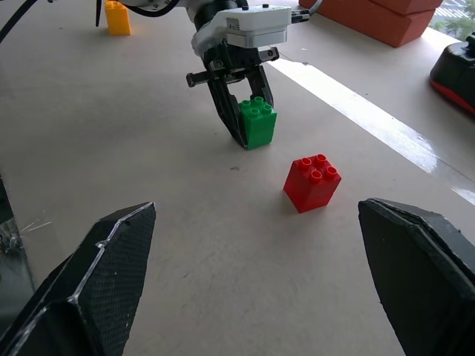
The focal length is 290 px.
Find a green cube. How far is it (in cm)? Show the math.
Pixel: (260, 115)
Endpoints: (255, 97), (264, 144)
Span in pixels = √((264 − 255)² + (144 − 97)²) = 48 px
Actual span ≈ 4.8 cm
Distance = focal length × actual span / span in pixels = 290 × 4.8 / 48 = 29.0 cm
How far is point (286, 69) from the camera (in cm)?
42.1
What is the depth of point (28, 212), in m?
0.224
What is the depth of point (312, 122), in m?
0.339
